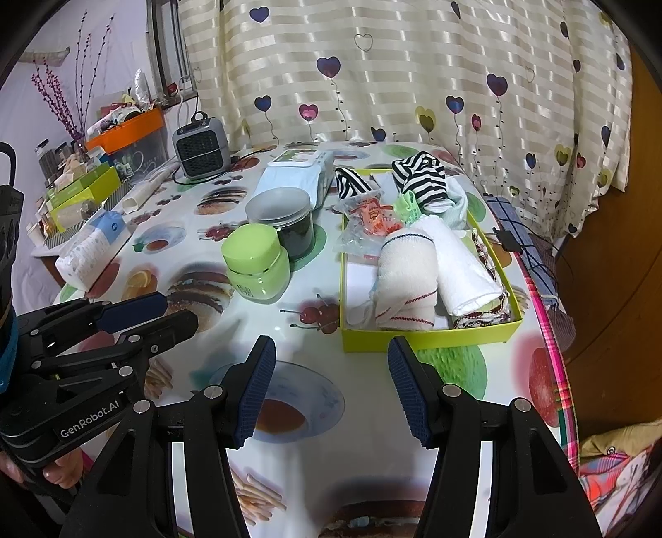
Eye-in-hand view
open gripper how much for the green lid near [249, 251]? -> Roughly 4.8 cm
What's the z-distance of the green box near [355, 340] from the camera? -> Roughly 18.4 cm
please estimate depth for the green lid near [249, 251] -> Roughly 20.1 cm
Ranking the beige cloth near [387, 75] and the white towel near [467, 286] by distance from the camera, which comes out farther? -> The beige cloth
